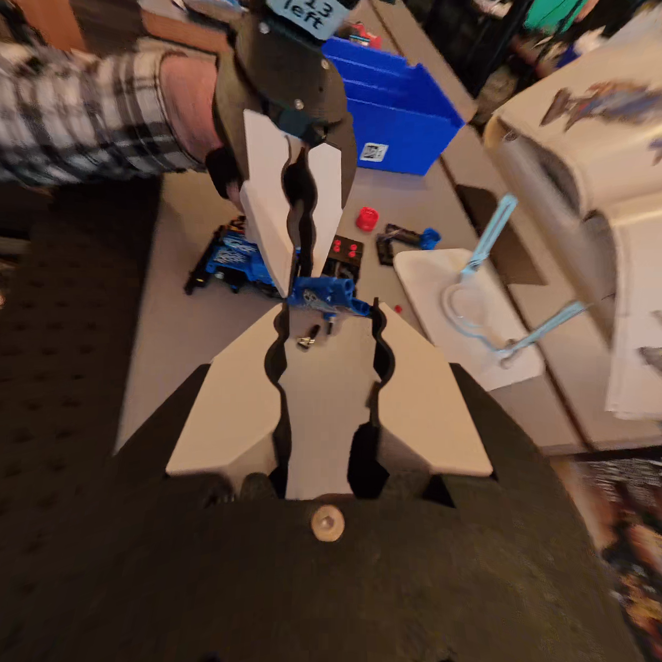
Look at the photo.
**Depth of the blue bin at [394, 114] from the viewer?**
Its depth is about 0.423 m.

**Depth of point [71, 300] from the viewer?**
Its depth is about 0.243 m.

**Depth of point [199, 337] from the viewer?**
Its depth is about 0.280 m.

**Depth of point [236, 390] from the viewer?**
Its depth is about 0.081 m.

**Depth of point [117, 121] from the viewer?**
Its depth is about 0.222 m.

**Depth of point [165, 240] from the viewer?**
Its depth is about 0.323 m.

